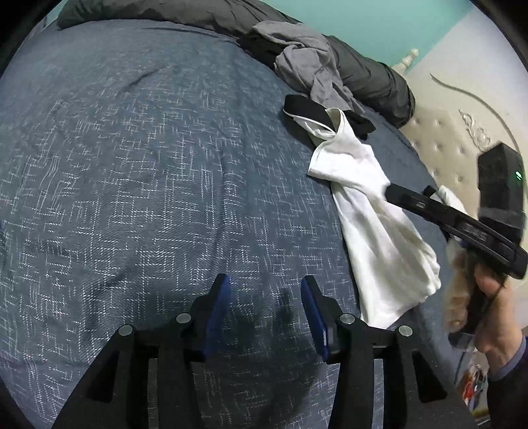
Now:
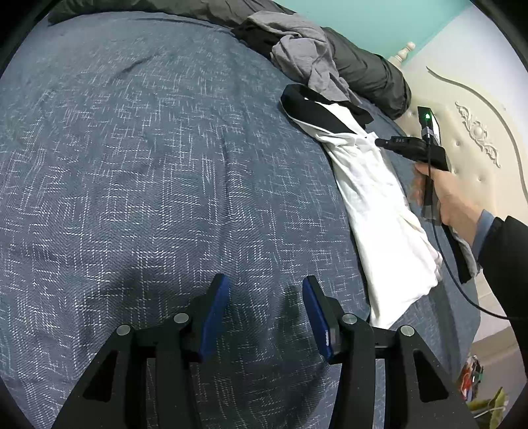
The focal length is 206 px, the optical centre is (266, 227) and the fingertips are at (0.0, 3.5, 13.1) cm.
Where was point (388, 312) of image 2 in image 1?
[379, 319]
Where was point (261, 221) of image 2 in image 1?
[254, 227]
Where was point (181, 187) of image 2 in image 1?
[182, 195]
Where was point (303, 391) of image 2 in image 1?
[286, 389]
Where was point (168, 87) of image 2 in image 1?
[173, 101]
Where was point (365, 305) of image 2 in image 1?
[355, 310]
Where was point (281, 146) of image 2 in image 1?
[277, 157]
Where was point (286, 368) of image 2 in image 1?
[273, 366]
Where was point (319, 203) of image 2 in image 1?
[312, 212]
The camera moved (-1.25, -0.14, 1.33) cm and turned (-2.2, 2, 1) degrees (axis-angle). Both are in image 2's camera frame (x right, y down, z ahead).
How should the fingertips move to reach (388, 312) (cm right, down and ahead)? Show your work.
Same point in image 1: (379, 319)
Lens distortion: too large to triangulate
Depth by eye ~ 17.8 cm
Right of the camera ~ 13.1 cm
Down from the camera ~ 9.1 cm
From the fingertips = (right, down, depth) - fingertips = (13.1, 9.1, 17.8) - (0.0, 3.5, 13.1) = (13.1, 5.6, 4.7) cm
Would the fingertips close on that exact spot? no
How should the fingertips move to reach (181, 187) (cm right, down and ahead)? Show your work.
Same point in image 1: (182, 195)
Lens distortion: small
With the camera's turn undone = (182, 195) rotated by (2.2, -2, -1) degrees = (172, 188)
Shift in x = 172 - 181 = -9 px, too small to triangulate
Depth by eye ~ 13.1 cm
Right of the camera ~ -5.8 cm
Down from the camera ~ -2.8 cm
From the fingertips = (right, down, depth) - fingertips = (-5.8, -2.8, 13.1) - (0.0, 3.5, 13.1) = (-5.8, -6.3, 0.0) cm
Would the fingertips close on that exact spot? no
